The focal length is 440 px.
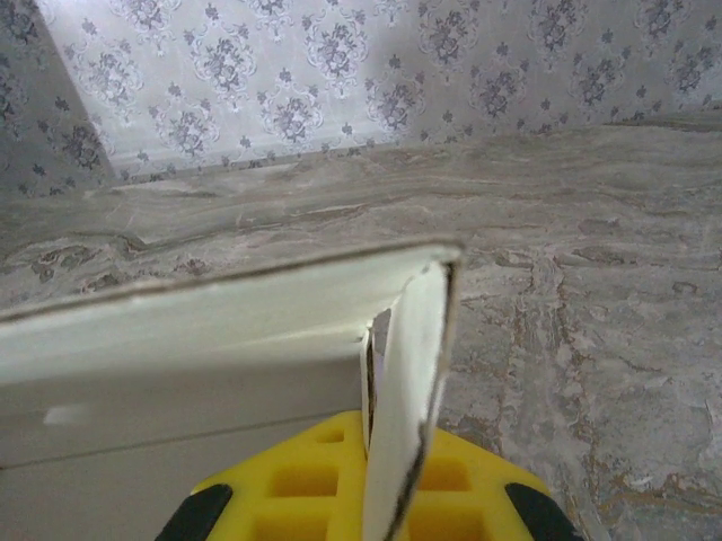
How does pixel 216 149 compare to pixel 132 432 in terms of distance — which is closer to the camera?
pixel 132 432

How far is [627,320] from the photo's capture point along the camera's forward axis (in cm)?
25.9

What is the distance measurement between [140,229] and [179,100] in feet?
0.515

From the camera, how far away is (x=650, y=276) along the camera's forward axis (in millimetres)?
286

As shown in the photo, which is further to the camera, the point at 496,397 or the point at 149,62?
the point at 149,62

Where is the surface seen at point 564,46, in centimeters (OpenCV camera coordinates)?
(21.8, -24.3, 47.2)

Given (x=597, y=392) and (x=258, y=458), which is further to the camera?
(x=597, y=392)

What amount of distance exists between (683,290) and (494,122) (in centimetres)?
30.6

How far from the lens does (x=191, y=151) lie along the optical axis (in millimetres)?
496

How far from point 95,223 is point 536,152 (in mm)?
435

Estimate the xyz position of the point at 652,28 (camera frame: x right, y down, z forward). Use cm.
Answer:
(31.3, -26.2, 47.1)

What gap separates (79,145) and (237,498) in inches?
21.10

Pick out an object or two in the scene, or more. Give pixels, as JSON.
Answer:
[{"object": "upright end wall", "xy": [410, 372]}]

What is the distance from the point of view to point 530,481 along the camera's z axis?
0.064m

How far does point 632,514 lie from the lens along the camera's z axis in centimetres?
17.8

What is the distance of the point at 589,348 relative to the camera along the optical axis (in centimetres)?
24.5

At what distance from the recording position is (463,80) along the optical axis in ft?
1.578

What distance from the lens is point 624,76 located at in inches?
19.63
